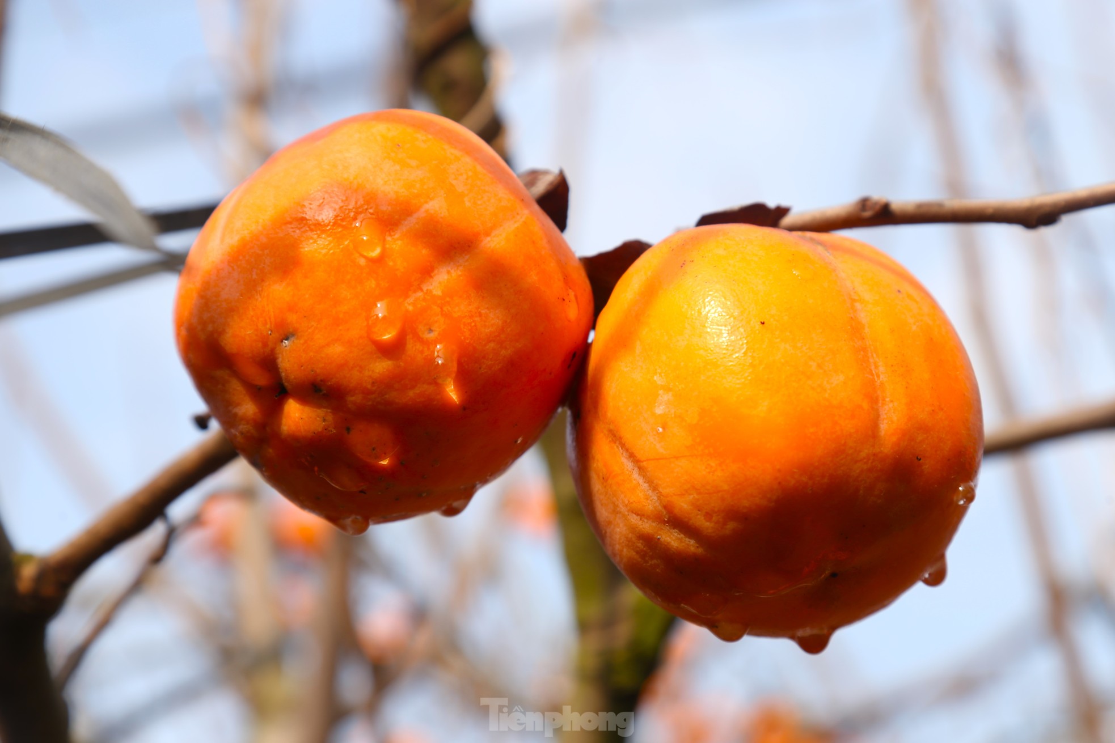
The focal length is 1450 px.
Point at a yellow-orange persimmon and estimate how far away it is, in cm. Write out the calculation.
Position in the image: (775, 432)
Endpoints: (681, 232), (862, 616)
Apparent span = sqrt((862 - 681)**2 + (616 - 232)**2) = 425 px
Real span ~ 6.7 cm
Distance from the camera = focal length * real span / apparent span = 1450 * 6.7 / 425 = 22.9 cm
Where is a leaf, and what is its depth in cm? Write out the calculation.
Position in the image: (747, 215)
Endpoints: (697, 221), (788, 213)
Apparent span = sqrt((788 - 697)**2 + (221 - 213)**2) = 91 px
Real span ~ 1.6 cm
Distance from the camera = focal length * real span / apparent span = 1450 * 1.6 / 91 = 25.5 cm
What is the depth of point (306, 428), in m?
0.229
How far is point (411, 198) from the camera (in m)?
0.229
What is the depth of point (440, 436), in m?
0.229
